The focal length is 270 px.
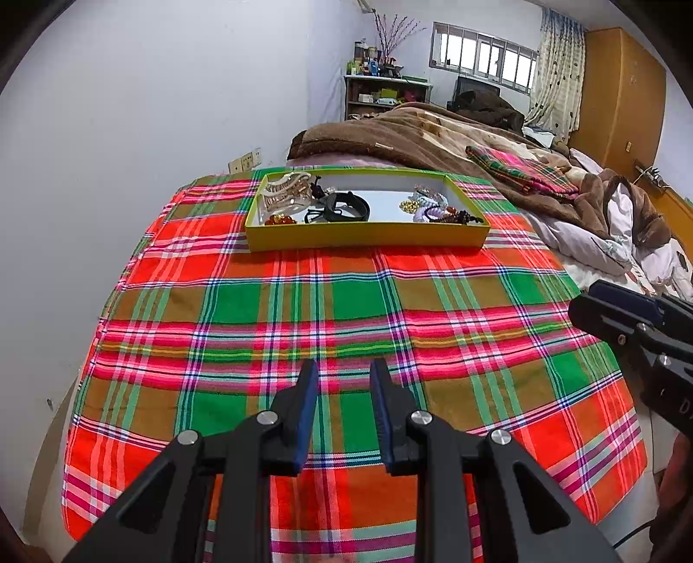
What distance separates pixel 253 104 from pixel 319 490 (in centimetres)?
143.0

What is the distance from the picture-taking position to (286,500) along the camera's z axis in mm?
122

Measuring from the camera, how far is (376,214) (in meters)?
0.328

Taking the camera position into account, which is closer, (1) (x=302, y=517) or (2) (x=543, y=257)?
(1) (x=302, y=517)

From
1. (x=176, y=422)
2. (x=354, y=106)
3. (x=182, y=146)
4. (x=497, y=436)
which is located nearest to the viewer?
(x=497, y=436)

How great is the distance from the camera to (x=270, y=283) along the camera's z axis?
0.243 m

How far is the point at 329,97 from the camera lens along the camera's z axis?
162.0 cm

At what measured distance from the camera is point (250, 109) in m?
0.997

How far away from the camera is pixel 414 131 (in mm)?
655

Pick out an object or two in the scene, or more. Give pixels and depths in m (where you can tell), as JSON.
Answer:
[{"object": "black band", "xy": [347, 208]}, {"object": "plaid cloth", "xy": [347, 303], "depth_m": 0.229}, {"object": "yellow tray", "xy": [368, 238], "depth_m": 0.269}]

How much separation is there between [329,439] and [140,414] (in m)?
0.147

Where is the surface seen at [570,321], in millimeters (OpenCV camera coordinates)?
(257, 27, 217)

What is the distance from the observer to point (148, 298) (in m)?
0.222

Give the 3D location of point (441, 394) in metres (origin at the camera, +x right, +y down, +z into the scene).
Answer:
(0.071, 0.069, 0.172)

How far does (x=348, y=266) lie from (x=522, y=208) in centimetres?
50.3

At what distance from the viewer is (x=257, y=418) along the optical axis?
7.4 centimetres

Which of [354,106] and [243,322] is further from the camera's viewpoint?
[354,106]

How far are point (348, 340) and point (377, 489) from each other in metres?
0.113
